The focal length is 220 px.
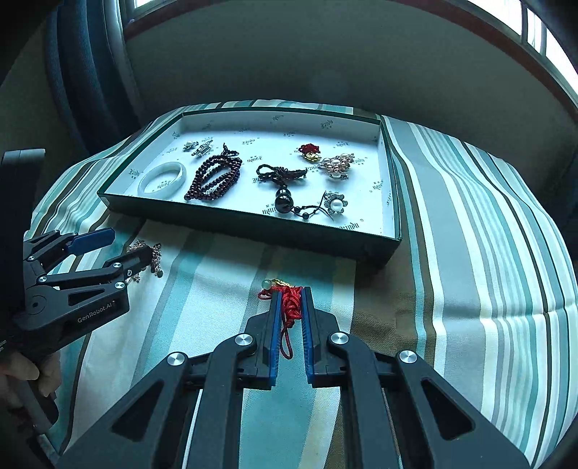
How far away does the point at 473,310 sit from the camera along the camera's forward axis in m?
0.138

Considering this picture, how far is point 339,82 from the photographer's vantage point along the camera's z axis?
54.0 centimetres

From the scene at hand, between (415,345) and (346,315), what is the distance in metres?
0.058

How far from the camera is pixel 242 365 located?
0.068m

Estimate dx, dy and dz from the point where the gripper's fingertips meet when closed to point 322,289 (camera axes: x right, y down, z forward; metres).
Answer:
(0.021, -0.001, 0.030)

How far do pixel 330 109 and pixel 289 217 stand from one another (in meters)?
0.334

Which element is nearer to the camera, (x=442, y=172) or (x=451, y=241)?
(x=451, y=241)

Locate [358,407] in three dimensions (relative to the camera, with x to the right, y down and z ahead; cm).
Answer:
(1.8, 4.4, 4.5)

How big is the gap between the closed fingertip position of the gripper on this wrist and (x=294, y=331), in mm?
28

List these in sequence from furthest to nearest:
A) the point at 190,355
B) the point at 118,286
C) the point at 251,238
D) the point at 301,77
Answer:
the point at 301,77 → the point at 251,238 → the point at 190,355 → the point at 118,286

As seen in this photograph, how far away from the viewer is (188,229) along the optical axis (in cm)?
19.4

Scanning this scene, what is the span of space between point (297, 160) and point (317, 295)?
16.8 cm

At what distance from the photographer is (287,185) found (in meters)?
0.225

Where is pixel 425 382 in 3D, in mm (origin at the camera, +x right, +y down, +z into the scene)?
(43, 45, 51)

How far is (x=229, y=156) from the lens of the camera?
0.855 feet

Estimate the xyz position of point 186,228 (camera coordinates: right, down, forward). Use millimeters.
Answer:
(-102, -13, 196)

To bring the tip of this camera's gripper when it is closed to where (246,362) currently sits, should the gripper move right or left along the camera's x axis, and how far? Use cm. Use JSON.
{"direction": "left", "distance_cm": 1.7}

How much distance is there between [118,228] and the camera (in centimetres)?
19.9

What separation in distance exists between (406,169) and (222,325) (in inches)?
10.65

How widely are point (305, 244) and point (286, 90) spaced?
64.9 cm

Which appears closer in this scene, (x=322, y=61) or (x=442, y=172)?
(x=442, y=172)

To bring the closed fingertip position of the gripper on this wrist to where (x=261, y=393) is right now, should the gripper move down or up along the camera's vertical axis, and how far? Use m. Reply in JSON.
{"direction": "down", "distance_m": 0.061}

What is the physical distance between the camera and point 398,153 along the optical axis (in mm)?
290

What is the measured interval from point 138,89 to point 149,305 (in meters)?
0.956

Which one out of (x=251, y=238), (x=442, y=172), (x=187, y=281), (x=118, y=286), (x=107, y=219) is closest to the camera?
(x=118, y=286)

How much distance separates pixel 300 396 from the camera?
0.116 metres

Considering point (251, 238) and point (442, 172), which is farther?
point (442, 172)
